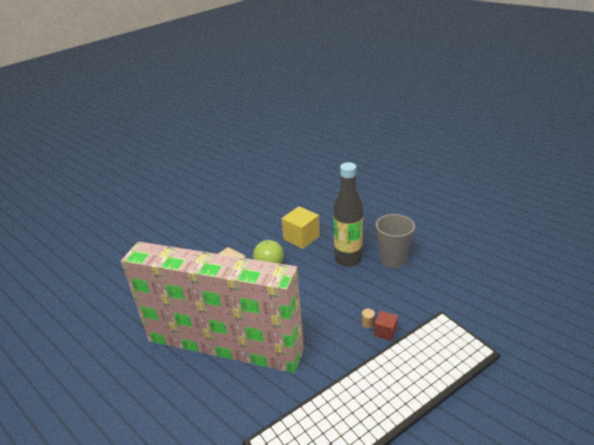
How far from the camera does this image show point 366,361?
83.8 centimetres

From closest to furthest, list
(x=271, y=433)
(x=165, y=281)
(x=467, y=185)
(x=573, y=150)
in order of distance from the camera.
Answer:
(x=271, y=433), (x=165, y=281), (x=467, y=185), (x=573, y=150)

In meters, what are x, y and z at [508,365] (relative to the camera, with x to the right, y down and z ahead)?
(0.357, 0.243, 0.829)

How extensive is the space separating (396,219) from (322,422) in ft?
1.540

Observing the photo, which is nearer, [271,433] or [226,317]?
[271,433]

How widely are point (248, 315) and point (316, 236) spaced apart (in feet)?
1.290

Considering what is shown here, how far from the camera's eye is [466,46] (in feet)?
7.447

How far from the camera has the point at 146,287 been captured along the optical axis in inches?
32.65

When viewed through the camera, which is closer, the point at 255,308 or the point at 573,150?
the point at 255,308

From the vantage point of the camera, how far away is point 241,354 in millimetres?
858

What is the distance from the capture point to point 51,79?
2250mm

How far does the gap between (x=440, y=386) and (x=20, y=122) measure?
69.70 inches

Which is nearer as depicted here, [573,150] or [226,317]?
[226,317]

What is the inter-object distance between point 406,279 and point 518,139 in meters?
0.751

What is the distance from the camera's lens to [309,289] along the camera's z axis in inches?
39.76

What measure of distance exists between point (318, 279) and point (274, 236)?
0.186 meters

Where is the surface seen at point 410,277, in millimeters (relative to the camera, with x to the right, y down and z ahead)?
(237, 115, 1021)

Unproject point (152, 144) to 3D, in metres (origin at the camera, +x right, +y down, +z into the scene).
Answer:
(-0.478, -0.260, 1.622)

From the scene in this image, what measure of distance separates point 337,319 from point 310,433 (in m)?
0.250

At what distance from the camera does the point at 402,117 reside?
167.6 centimetres

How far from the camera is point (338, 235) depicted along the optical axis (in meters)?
1.024

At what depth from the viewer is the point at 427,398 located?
2.523ft

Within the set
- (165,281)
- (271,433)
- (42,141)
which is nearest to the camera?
(271,433)
